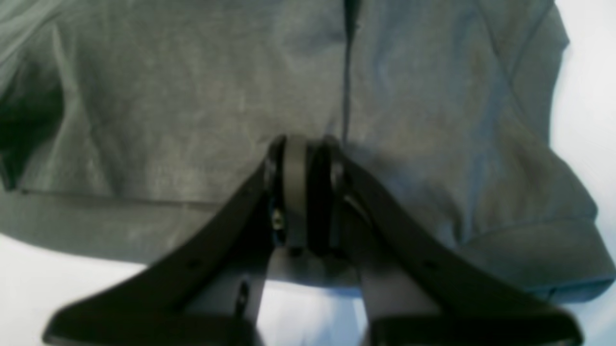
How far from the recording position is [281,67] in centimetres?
13.8

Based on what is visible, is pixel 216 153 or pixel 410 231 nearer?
pixel 410 231

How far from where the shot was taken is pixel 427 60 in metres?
0.14

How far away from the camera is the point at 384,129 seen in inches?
5.00

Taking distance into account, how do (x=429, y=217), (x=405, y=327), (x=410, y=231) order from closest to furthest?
(x=405, y=327)
(x=410, y=231)
(x=429, y=217)

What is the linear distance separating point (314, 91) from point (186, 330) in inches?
4.58

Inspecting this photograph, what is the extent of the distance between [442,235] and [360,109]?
69 millimetres

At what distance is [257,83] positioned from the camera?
0.453 feet

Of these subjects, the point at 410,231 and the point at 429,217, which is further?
the point at 429,217

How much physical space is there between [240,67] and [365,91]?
67mm

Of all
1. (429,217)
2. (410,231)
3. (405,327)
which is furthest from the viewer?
(429,217)

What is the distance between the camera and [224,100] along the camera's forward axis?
137mm

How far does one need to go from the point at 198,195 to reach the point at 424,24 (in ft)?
0.48

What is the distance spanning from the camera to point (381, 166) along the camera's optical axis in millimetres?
122

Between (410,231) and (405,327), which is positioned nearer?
(405,327)

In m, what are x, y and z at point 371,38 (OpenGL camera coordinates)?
(0.032, 0.069, -0.136)

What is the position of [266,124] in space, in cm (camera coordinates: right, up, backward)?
(-2.1, 2.5, -13.3)

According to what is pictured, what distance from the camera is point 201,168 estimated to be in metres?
0.13

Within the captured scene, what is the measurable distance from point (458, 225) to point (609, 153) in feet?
0.36

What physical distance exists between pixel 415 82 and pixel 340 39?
44 mm

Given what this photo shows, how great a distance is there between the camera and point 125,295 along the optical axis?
4.9 cm

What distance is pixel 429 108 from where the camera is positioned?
0.13m

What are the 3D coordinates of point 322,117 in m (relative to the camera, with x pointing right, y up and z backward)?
(0.007, 0.028, -0.130)
